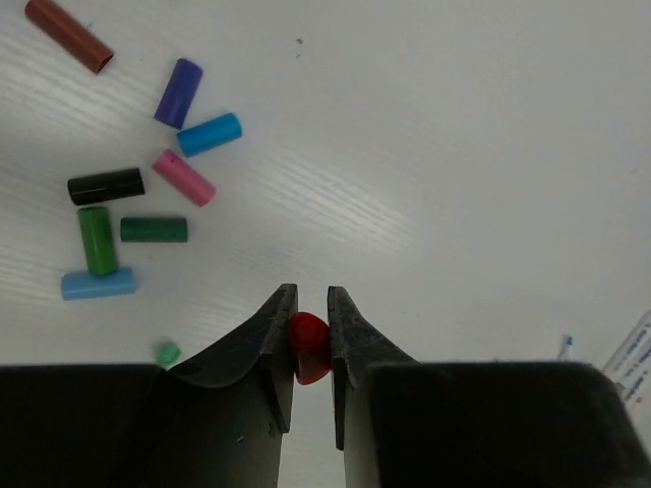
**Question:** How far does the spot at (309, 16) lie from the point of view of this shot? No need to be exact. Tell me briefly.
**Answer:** 21 cm, roughly.

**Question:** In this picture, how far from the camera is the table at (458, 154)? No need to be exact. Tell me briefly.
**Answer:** Roughly 26 cm from the viewpoint.

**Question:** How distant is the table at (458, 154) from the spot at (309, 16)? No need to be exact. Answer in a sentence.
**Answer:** It comes to 13 cm.

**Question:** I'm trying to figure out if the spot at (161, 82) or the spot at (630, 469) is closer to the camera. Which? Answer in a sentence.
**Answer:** That's the spot at (630, 469).

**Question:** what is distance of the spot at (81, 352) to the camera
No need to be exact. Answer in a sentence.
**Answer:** I'd estimate 20 cm.

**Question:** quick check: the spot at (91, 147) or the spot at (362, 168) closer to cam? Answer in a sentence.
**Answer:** The spot at (91, 147) sits closer.

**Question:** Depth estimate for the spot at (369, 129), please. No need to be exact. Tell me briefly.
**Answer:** 23 cm, roughly.

